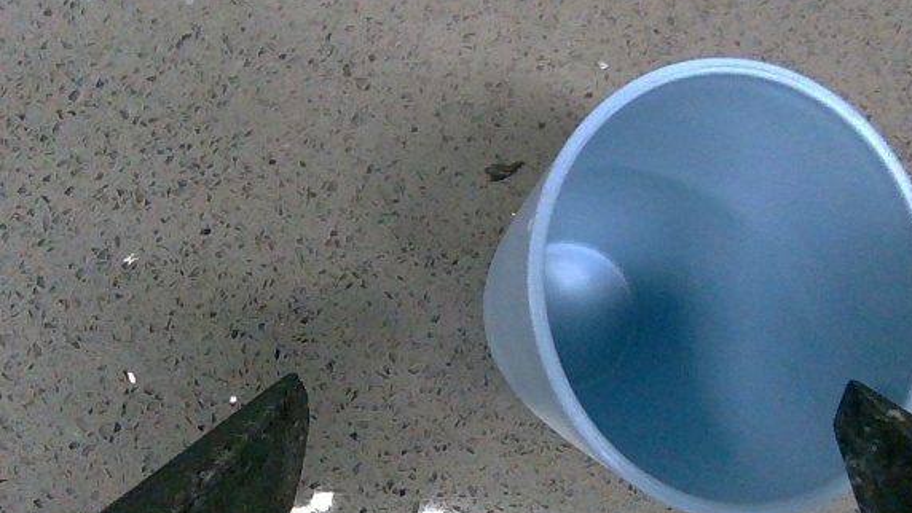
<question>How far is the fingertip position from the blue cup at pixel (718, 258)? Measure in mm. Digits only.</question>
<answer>85</answer>
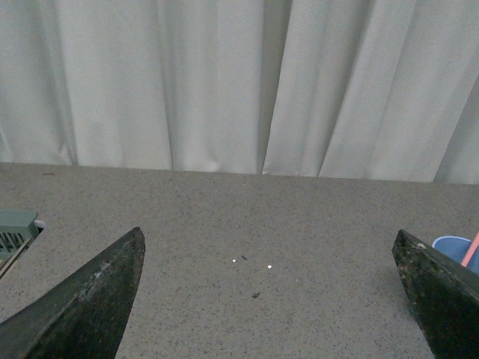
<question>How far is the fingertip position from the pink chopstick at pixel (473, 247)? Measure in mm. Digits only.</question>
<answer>380</answer>
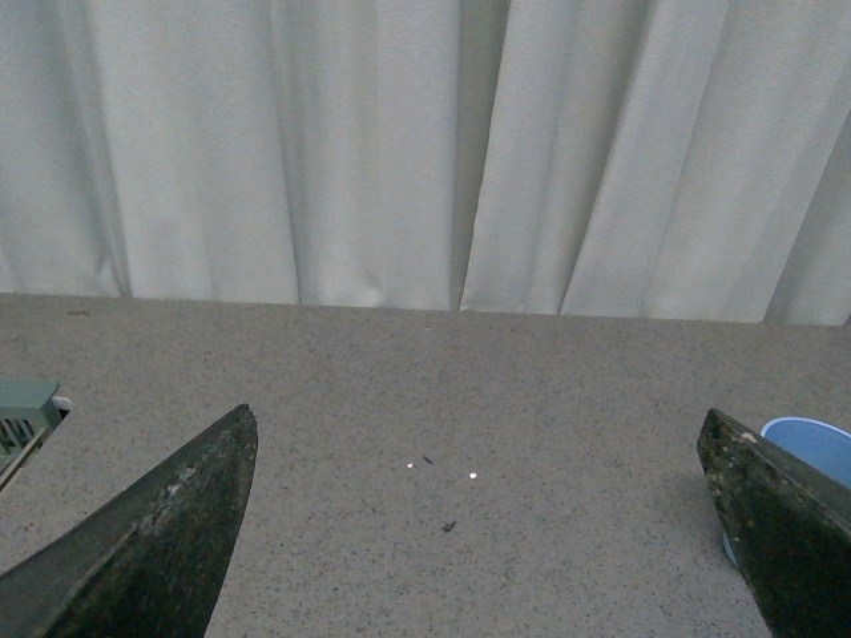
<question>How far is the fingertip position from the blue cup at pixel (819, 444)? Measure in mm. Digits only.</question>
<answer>382</answer>
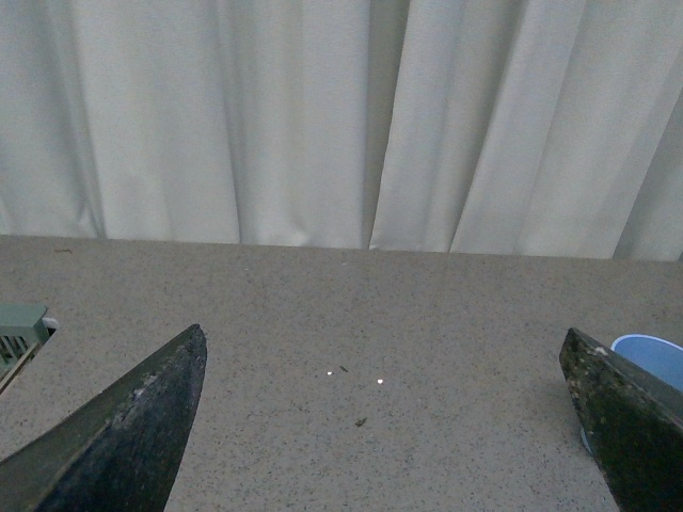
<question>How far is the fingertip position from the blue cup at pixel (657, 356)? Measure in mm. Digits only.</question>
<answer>384</answer>
